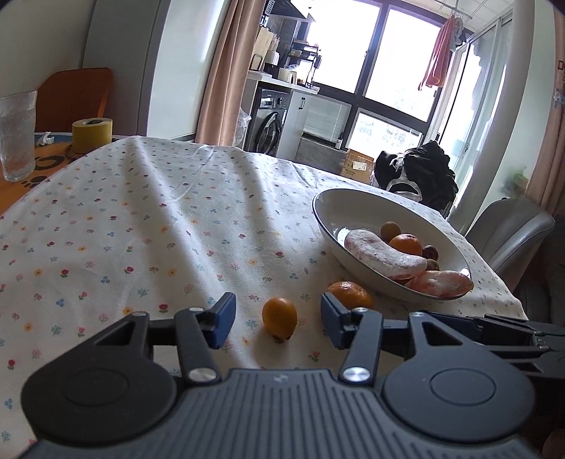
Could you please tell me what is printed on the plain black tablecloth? The tablecloth is actually white rather than black, and it has a pattern of small coloured spots.
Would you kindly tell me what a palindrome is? A palindrome is a word or phrase that reads the same forwards and backwards, such as "level".
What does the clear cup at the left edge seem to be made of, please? Clear glass or plastic
Distance from the mandarin seen at (351, 294) to the small oval orange fruit seen at (279, 317)? Answer in a sentence. That's roughly 5.4 cm.
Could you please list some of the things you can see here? Bowl, fruit, tablecloth, curtains, window, chairs, washing machine
